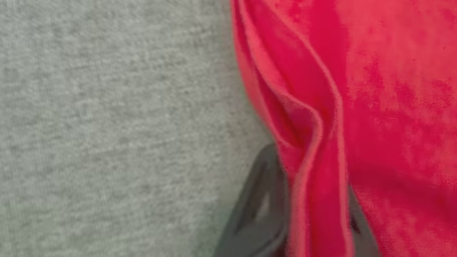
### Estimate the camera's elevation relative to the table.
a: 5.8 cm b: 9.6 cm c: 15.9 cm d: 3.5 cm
b

